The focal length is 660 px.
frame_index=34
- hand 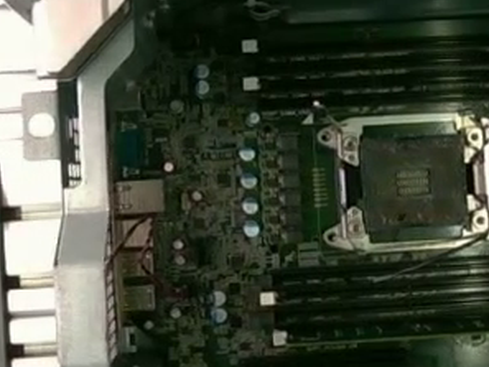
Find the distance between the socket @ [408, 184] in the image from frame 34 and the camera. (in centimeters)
The socket @ [408, 184] in the image from frame 34 is at a depth of 36.7 cm.
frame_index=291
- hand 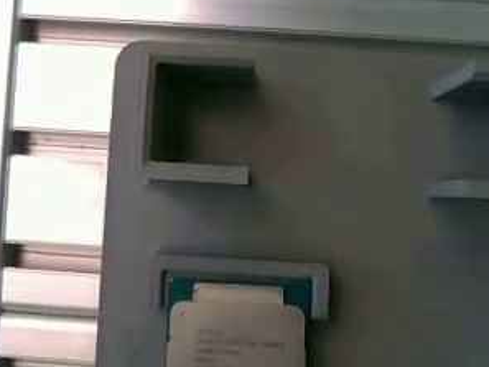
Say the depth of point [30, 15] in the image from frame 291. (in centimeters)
Measured from the camera, point [30, 15] in the image from frame 291 is 22.7 cm away.
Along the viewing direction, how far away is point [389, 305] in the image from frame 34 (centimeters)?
Point [389, 305] in the image from frame 34 is at a depth of 36.5 cm.
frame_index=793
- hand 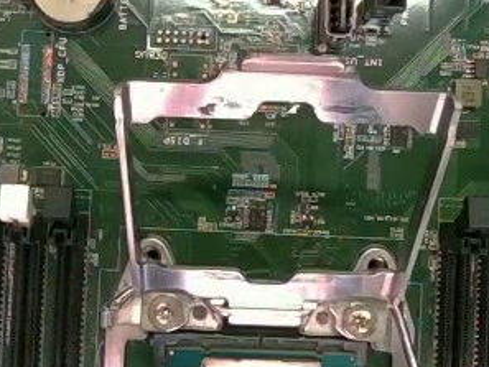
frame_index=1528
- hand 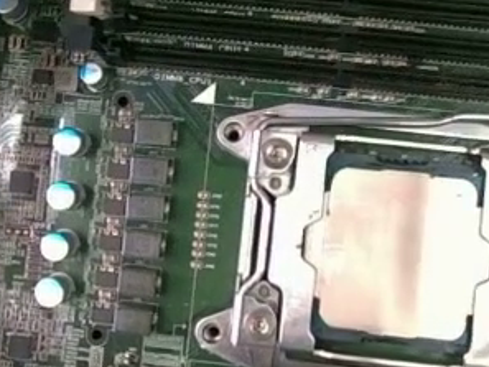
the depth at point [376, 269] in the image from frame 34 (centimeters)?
The distance from the camera to point [376, 269] in the image from frame 34 is 36.5 cm.
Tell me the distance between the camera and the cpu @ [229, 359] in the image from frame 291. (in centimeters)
The camera is separated from the cpu @ [229, 359] in the image from frame 291 by 20.5 cm.
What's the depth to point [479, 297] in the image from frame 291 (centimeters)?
Seen from the camera, point [479, 297] in the image from frame 291 lies at a depth of 22.1 cm.
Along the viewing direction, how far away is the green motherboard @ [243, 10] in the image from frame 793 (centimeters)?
The range from the camera to the green motherboard @ [243, 10] in the image from frame 793 is 16.4 cm.
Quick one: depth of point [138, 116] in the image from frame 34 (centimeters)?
From the lens, point [138, 116] in the image from frame 34 is about 36.0 cm away.
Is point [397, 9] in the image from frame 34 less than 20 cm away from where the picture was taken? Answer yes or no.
no
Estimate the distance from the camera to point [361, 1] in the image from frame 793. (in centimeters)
The z-distance from the camera to point [361, 1] in the image from frame 793 is 16.6 cm.
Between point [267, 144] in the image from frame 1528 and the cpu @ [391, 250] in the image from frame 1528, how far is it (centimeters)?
The actual distance between the cpu @ [391, 250] in the image from frame 1528 and point [267, 144] in the image from frame 1528 is close to 4.4 cm.
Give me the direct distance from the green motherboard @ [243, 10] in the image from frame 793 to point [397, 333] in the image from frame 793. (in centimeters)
The distance separating the green motherboard @ [243, 10] in the image from frame 793 and point [397, 333] in the image from frame 793 is roughly 8.9 cm.
